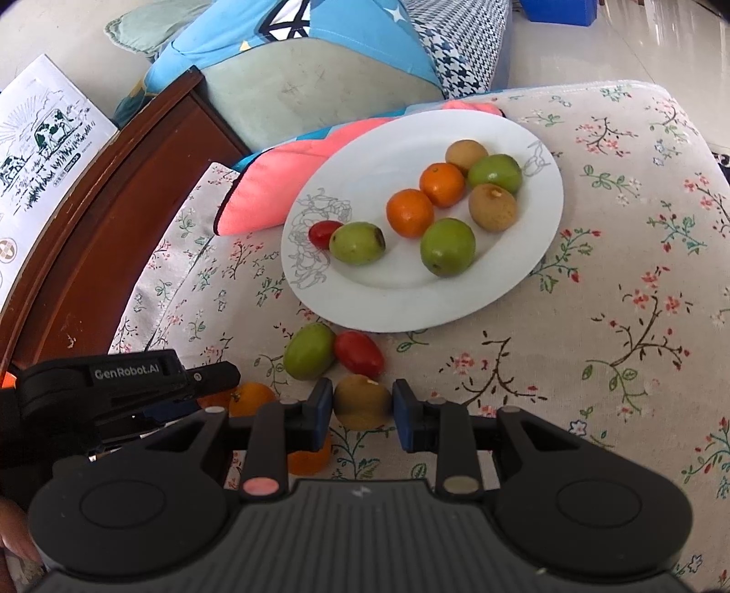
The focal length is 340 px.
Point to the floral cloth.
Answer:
[593, 365]

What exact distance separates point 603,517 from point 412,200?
0.604ft

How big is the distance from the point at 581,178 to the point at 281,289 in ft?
0.77

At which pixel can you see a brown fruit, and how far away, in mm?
(362, 401), 125 mm

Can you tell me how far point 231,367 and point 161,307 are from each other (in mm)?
234

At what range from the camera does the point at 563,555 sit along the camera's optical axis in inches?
1.35

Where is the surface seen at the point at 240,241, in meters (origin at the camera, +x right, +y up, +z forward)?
(-0.123, 0.068, 0.333)

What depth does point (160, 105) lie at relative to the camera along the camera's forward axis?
13.06 inches

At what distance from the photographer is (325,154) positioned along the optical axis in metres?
0.30

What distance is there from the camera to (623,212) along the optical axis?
156 mm

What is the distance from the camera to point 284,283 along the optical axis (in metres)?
0.26

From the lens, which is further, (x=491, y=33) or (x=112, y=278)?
(x=491, y=33)

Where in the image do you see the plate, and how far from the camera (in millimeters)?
(410, 305), 182 millimeters

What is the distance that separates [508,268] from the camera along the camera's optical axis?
0.16 metres

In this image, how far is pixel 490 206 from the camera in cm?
17.0

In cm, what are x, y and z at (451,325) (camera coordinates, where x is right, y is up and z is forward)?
(4.8, -1.0, 17.3)

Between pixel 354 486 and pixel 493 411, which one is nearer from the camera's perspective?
pixel 354 486

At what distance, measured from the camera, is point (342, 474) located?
6.33 inches

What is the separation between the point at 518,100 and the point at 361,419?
30.9 cm

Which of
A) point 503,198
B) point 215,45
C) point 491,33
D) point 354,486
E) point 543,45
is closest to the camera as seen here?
point 354,486

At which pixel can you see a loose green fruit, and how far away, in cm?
(310, 351), 18.6 cm
